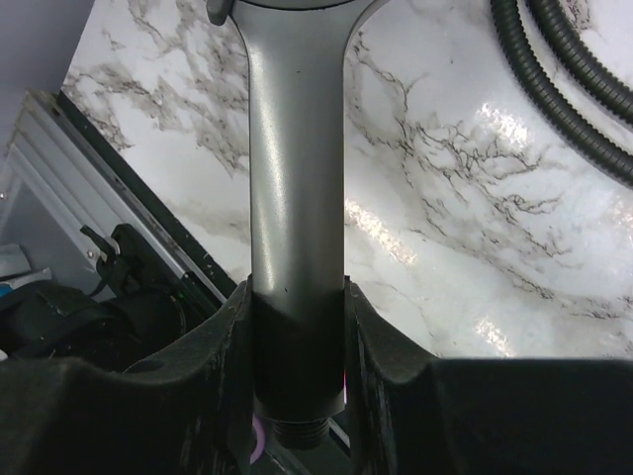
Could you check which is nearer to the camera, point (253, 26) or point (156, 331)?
Of point (253, 26) and point (156, 331), nearest the camera position is point (253, 26).
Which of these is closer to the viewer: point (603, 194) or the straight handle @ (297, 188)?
From the camera's viewpoint, the closer of point (603, 194) and the straight handle @ (297, 188) is the straight handle @ (297, 188).
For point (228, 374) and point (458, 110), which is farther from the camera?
Comparing how far point (228, 374) and point (458, 110) are from the camera, the farther is point (458, 110).
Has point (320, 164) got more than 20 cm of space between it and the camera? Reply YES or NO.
NO.
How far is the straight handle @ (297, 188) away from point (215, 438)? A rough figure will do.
The segment joining the straight handle @ (297, 188) and point (215, 438) has a length of 7 cm.
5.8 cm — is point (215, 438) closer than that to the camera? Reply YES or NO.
NO.
